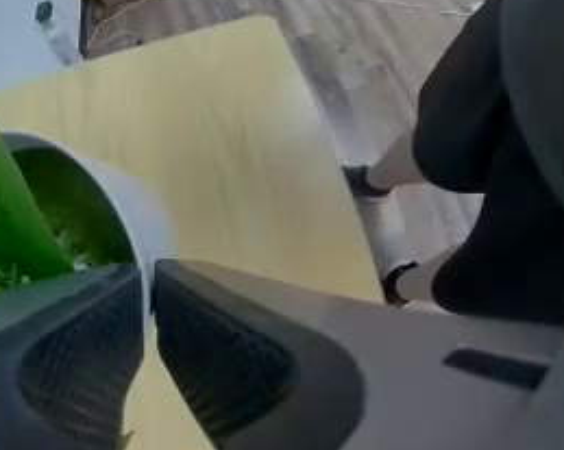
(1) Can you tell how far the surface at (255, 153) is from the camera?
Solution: I'd estimate 13.0 inches.
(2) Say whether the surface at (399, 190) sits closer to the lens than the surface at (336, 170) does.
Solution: No
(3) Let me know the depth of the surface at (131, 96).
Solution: I'd estimate 12.8 inches.
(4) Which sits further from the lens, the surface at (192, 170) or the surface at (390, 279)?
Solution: The surface at (390, 279) is farther.
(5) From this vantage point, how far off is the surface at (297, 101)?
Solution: Somewhere near 13.6 inches.
